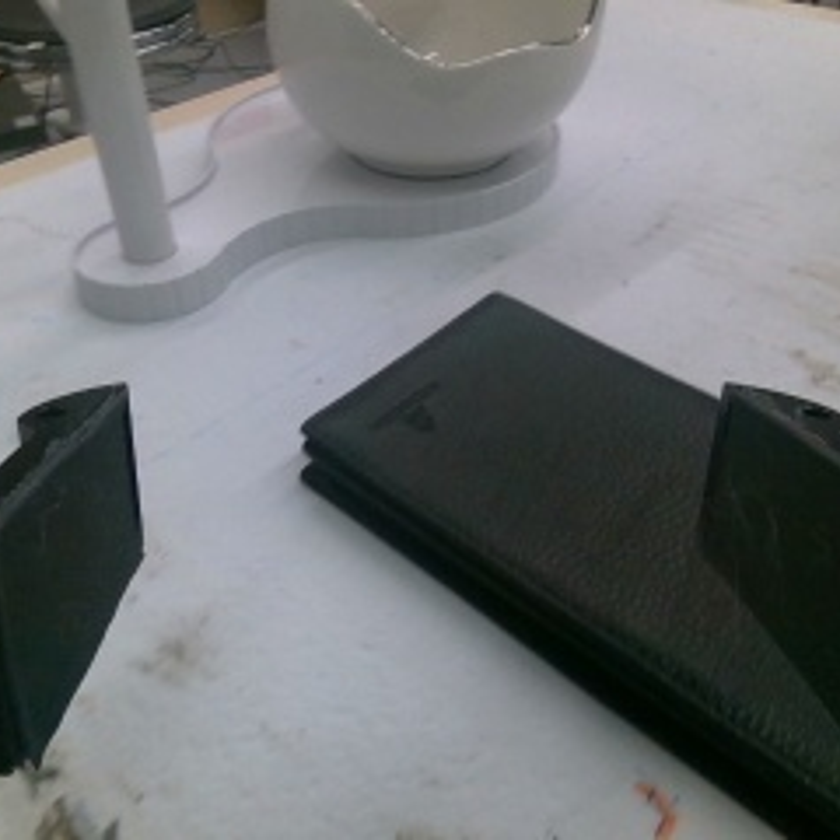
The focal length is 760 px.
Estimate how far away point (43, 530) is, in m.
0.076
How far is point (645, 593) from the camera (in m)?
0.168
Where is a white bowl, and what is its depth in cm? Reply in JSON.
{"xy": [428, 82], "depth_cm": 27.2}
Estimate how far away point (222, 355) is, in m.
0.261
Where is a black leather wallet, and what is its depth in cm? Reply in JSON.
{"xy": [516, 449], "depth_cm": 20.0}
